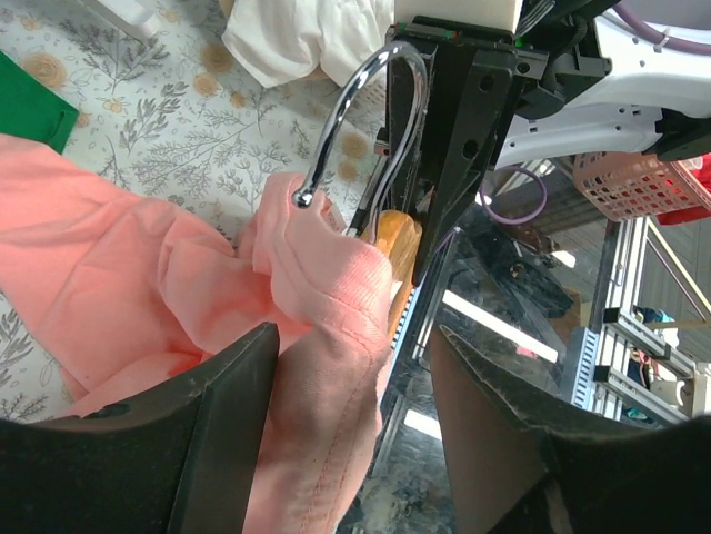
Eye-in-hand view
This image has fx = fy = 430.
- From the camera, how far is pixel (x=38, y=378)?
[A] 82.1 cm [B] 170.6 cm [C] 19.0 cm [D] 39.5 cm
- D
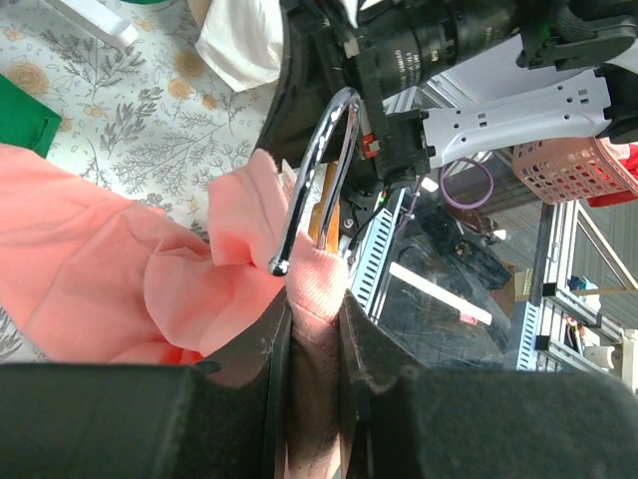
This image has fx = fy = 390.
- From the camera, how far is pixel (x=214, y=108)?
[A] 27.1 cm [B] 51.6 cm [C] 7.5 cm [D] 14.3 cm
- B
